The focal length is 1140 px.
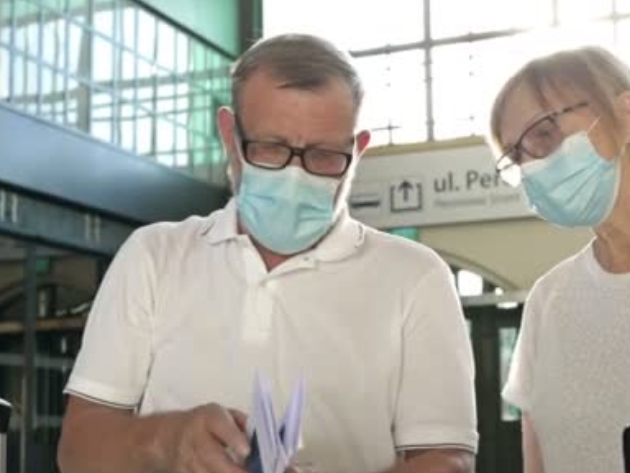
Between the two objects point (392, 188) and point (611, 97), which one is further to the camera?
point (392, 188)

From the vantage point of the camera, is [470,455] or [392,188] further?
[392,188]

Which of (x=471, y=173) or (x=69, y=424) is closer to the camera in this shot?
(x=69, y=424)

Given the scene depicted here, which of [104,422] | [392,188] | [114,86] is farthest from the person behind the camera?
[392,188]

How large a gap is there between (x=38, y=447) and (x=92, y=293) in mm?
1599

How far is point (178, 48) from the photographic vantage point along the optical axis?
12.6m

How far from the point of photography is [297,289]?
180 centimetres

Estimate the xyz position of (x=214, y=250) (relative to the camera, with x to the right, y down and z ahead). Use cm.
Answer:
(-16, 2, 187)

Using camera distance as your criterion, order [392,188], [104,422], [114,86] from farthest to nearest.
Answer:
1. [392,188]
2. [114,86]
3. [104,422]

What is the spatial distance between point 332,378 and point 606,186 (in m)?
0.57

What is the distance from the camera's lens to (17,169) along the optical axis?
9.43m

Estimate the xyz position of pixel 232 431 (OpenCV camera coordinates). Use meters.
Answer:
(-0.11, 0.25, 1.46)

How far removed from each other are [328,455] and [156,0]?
35.9 feet

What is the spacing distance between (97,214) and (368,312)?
9.35 meters

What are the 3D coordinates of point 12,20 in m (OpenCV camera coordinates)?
(-2.51, -1.79, 9.61)

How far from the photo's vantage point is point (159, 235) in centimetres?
189

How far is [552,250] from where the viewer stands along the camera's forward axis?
12.5m

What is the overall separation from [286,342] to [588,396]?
1.73 feet

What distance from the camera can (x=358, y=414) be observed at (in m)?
1.76

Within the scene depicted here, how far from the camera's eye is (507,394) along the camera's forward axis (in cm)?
210

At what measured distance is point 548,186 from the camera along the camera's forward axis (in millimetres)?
1978

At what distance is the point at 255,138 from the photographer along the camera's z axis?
176 cm

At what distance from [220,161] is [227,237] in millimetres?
11414
